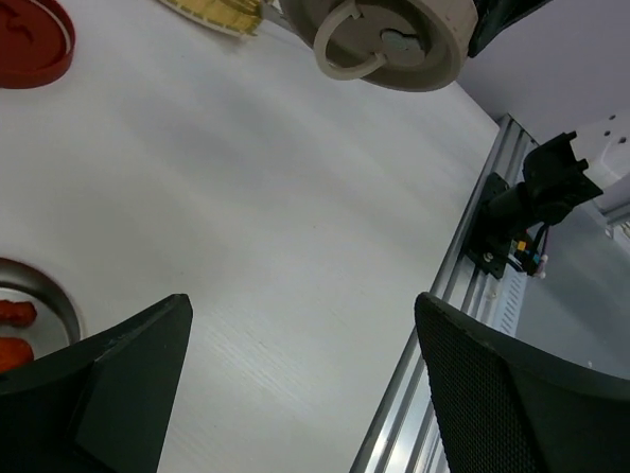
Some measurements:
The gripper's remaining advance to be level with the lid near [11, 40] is 284 mm.
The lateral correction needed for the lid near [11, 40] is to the left.
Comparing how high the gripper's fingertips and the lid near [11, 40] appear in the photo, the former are lower.
